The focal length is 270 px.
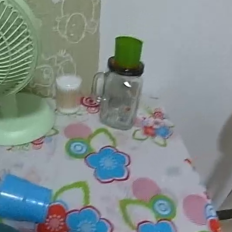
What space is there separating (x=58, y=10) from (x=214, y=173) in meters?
0.801

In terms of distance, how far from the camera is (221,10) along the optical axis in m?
0.632

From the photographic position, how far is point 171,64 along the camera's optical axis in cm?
68.9

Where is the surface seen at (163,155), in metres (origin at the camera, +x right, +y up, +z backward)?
(0.098, -0.076, -0.537)

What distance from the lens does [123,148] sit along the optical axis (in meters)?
0.533

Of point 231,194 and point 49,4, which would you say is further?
point 231,194

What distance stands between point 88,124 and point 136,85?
13.9 centimetres

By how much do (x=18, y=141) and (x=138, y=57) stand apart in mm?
285

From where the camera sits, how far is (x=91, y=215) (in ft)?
1.298

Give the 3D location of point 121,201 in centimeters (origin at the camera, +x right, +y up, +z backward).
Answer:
(1.2, -13.8, -42.7)

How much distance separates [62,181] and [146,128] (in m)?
0.240

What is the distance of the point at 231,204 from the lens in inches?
49.61

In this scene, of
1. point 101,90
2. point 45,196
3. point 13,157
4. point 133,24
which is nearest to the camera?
point 45,196

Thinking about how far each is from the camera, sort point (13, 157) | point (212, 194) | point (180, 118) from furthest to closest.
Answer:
point (212, 194) → point (180, 118) → point (13, 157)

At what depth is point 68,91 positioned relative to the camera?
1.871 ft

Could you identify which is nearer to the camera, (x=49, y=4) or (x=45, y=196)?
(x=45, y=196)

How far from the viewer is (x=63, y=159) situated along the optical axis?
0.487 meters

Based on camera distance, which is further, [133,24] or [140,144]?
[133,24]

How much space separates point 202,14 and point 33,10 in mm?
402

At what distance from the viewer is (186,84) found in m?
0.736

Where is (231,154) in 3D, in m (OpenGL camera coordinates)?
(0.444, -0.118, -0.953)

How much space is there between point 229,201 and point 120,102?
998 millimetres

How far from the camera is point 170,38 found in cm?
64.7
